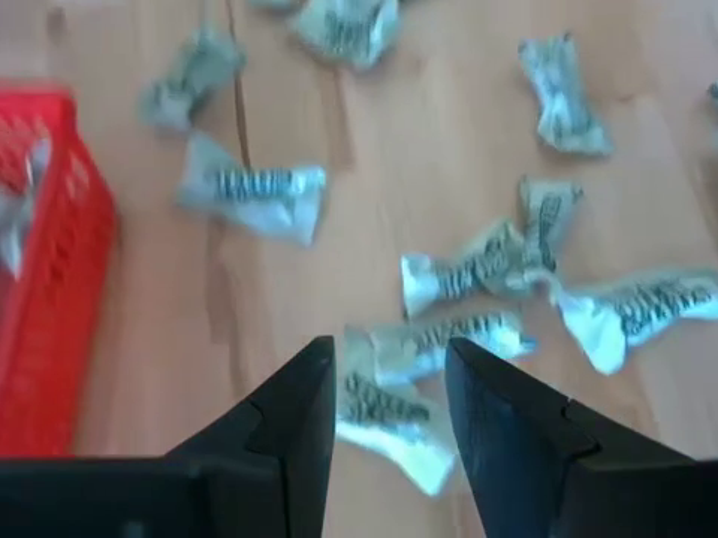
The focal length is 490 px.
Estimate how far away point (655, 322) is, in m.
0.168
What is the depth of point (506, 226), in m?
0.182
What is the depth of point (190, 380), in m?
0.179
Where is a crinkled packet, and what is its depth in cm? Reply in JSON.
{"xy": [572, 129], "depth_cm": 19.4}
